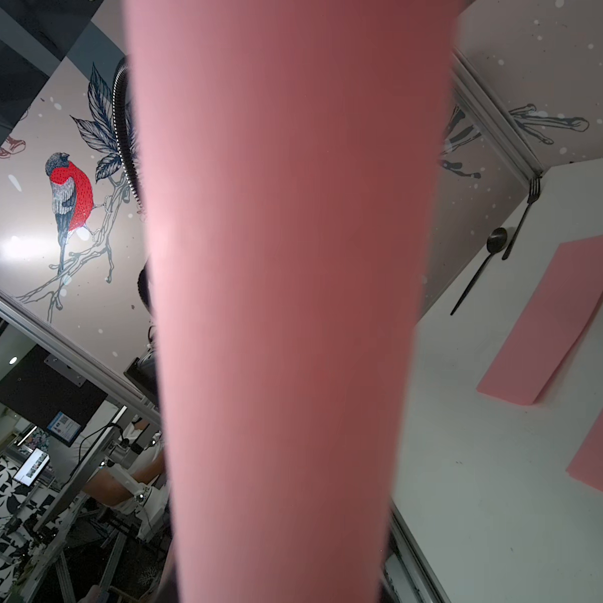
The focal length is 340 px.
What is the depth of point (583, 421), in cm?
41.2
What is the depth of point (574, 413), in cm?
42.6
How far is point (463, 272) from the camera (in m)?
0.78
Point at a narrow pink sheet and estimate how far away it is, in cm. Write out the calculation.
Location: (571, 287)
Edges: (505, 401), (601, 235)
Apparent size = √((601 - 505)² + (401 - 235)²) = 192 px
True size ≈ 30.4 cm
Depth = focal length · true size / apparent size = 340 · 30.4 / 192 = 53.8 cm
